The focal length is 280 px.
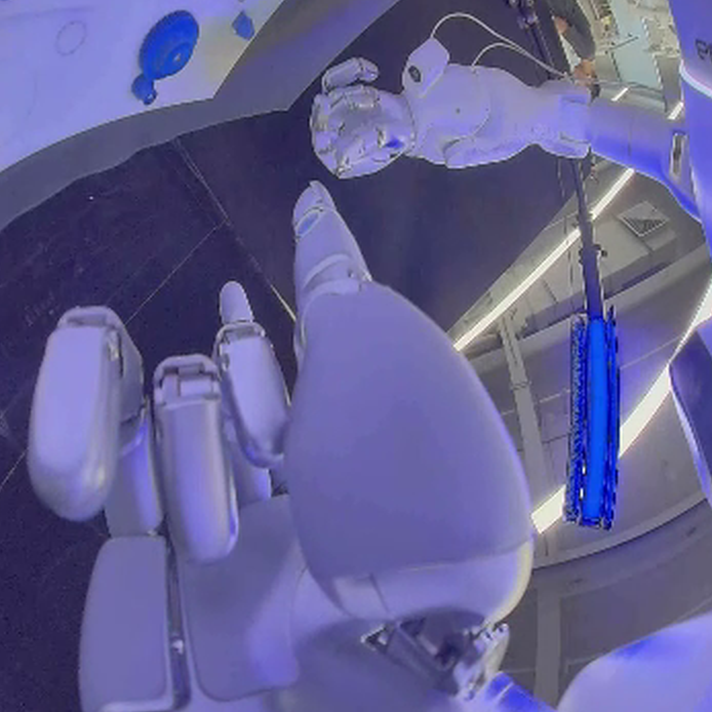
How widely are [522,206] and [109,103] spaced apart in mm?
1495

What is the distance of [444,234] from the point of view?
1.181 m

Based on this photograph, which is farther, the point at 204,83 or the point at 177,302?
the point at 177,302

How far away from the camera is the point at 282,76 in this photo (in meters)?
0.443

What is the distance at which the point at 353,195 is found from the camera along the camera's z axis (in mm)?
1052

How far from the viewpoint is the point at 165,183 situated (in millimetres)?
704

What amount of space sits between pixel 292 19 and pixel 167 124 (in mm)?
220

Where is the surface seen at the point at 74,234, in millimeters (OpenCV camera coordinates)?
(-735, -245, 455)

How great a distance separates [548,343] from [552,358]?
0.175m

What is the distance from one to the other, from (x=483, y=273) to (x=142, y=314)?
1.452 metres

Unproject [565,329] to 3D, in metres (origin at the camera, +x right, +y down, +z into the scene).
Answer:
(2.418, -0.194, 2.715)

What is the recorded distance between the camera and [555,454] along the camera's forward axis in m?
2.462

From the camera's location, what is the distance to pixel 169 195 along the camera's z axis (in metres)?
0.724

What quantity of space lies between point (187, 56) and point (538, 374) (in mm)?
3354

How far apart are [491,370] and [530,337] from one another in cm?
59.9

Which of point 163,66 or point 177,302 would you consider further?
point 177,302

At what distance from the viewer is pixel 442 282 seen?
130.7cm

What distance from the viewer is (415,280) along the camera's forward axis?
1287 mm

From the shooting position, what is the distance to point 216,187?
2.986 feet

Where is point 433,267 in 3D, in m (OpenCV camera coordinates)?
(0.374, -0.328, 1.264)

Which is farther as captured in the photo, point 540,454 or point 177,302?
point 540,454

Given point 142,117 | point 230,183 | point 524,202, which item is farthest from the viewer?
point 524,202

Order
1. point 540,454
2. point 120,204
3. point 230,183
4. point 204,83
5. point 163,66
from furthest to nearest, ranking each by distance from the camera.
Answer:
point 540,454, point 230,183, point 120,204, point 204,83, point 163,66
